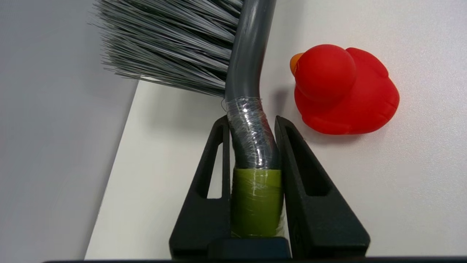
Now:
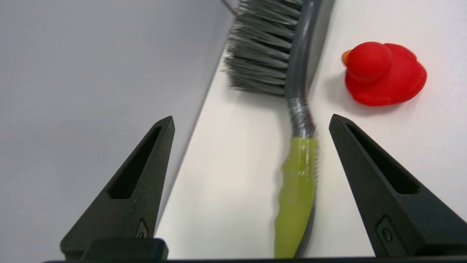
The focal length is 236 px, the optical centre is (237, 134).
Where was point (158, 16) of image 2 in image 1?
[21, 11]
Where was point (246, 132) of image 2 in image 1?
[176, 167]
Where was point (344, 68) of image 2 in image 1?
[293, 78]
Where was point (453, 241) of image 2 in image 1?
on the gripper
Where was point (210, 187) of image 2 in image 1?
[136, 243]
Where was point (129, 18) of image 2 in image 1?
out of view
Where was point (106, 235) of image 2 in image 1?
on the gripper
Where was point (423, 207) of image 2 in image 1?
on the gripper
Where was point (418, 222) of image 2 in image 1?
on the gripper
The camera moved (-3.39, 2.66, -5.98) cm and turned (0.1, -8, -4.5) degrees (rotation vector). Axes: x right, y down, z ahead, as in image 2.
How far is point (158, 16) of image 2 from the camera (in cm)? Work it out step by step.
Match in image 1: (21, 11)
Lens distortion: small
Corrected for the turn = (21, 11) rotated by (-0.1, 8, 4.5) degrees = (84, 10)
Parallax in x = 84 - 158 = -74 px
Pixels from centre = 84 - 237 = -153 px
Depth = (focal length · move right - pixels from centre · move ahead) / parallax = (236 · (-3.39) - (-153) · (-5.98)) / (-74) = (-800.04 - 914.94) / (-74) = -1714.98 / (-74) = 23.2 cm
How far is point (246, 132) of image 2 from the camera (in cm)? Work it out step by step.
Match in image 1: (176, 167)
Lens distortion: small
Corrected for the turn = (176, 167) rotated by (-0.1, 8, 4.5) degrees = (208, 163)
Parallax in x = 208 - 246 = -38 px
Pixels from centre = 208 - 237 = -29 px
Depth = (focal length · move right - pixels from centre · move ahead) / parallax = (236 · (-3.39) - (-29) · (-5.98)) / (-38) = (-800.04 - 173.42) / (-38) = -973.46 / (-38) = 25.6 cm
